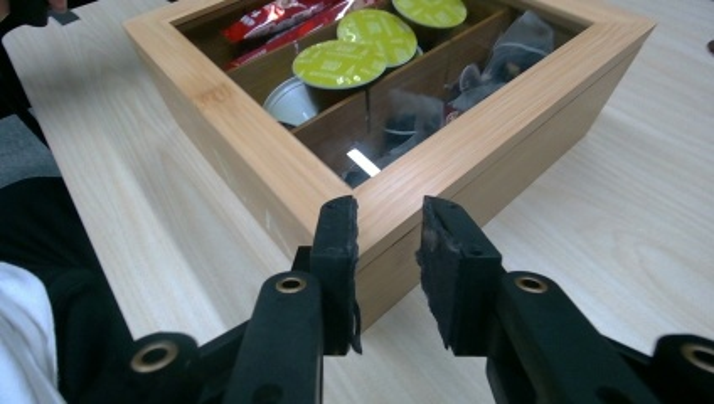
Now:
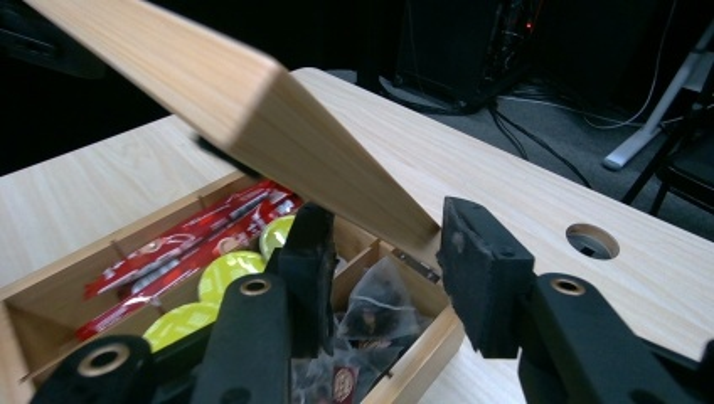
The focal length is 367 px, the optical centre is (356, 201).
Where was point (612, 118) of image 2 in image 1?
out of view
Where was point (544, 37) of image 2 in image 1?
out of view
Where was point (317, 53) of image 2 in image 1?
out of view
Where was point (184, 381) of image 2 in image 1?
on the gripper
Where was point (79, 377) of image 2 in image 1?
on the gripper
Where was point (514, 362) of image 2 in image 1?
[647, 147]
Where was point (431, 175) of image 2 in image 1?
out of view
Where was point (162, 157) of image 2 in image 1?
out of view
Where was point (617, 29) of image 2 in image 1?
out of view
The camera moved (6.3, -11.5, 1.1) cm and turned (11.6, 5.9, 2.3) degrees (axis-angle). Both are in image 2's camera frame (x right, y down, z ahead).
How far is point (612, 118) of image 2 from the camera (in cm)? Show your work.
Match in image 1: out of view, so can't triangulate
Estimated depth ≈ 180.0 cm
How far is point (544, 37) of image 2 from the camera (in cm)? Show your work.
Match in image 1: out of view, so can't triangulate
Estimated depth ≈ 182.3 cm
